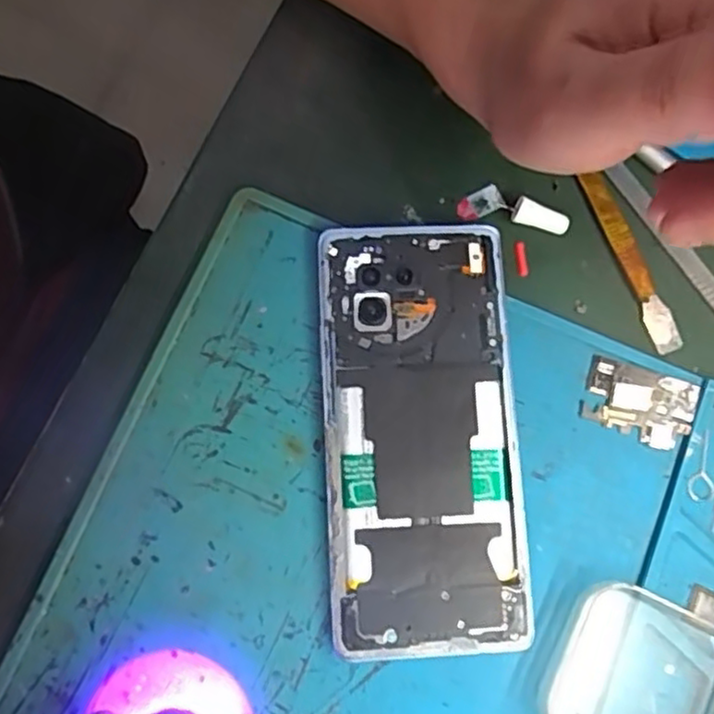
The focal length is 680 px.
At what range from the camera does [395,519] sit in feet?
0.834

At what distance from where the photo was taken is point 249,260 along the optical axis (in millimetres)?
280

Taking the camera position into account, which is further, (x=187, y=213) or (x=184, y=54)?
(x=184, y=54)

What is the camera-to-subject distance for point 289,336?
275 mm

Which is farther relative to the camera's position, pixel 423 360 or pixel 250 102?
pixel 250 102

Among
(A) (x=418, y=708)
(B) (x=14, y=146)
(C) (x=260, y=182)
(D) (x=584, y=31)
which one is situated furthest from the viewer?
(B) (x=14, y=146)

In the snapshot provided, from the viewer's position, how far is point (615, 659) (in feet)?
0.826

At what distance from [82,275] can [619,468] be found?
1.275 ft

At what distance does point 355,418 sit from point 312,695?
0.336ft

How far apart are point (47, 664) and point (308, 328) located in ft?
0.511

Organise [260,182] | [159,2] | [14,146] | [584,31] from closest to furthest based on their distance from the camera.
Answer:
[584,31], [260,182], [14,146], [159,2]

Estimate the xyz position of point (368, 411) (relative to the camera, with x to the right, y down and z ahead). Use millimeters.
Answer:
(4, 21, 261)

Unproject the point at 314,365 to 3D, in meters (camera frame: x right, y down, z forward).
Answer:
(-0.017, 0.003, 0.273)

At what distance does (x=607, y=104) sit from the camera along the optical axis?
0.154 m

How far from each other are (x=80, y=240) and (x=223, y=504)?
32.0cm

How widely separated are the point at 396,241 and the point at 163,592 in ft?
0.531

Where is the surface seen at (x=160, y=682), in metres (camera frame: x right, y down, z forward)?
(-0.072, 0.118, 0.249)

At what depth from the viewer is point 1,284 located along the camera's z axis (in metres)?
0.426

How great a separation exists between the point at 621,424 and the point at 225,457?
0.515 ft

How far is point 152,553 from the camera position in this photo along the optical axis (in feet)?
0.844

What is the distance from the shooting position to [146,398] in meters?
0.267

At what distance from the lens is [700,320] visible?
28.3 centimetres

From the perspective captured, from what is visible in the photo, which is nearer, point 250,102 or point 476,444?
point 476,444
